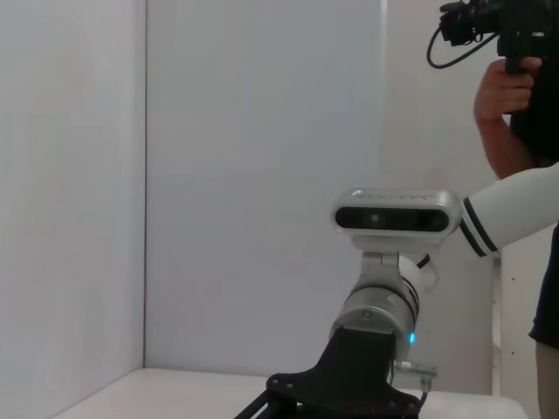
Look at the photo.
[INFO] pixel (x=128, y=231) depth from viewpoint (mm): 846
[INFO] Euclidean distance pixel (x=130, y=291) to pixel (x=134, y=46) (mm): 394
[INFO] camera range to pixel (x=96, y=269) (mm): 760
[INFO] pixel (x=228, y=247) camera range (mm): 866
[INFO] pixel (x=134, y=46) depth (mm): 863
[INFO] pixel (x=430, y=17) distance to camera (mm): 1599
